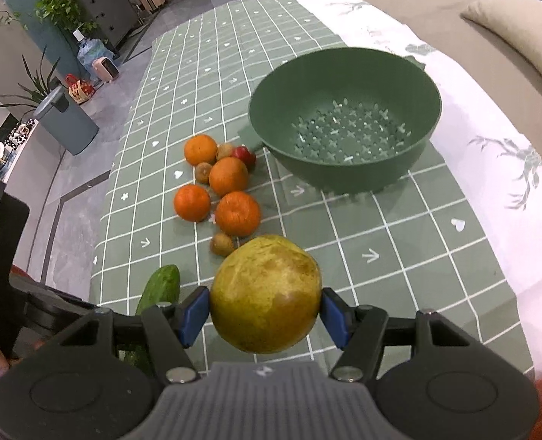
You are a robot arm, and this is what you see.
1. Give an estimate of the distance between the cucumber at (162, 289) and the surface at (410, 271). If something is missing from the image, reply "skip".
231 millimetres
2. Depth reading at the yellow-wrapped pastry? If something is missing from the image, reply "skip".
skip
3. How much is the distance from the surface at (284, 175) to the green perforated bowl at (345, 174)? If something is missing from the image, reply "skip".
110 millimetres
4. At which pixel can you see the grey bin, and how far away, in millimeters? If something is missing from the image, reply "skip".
(67, 122), 1228 millimetres
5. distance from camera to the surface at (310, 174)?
236 millimetres
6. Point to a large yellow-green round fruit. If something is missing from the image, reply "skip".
(266, 296)
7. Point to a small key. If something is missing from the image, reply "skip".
skip
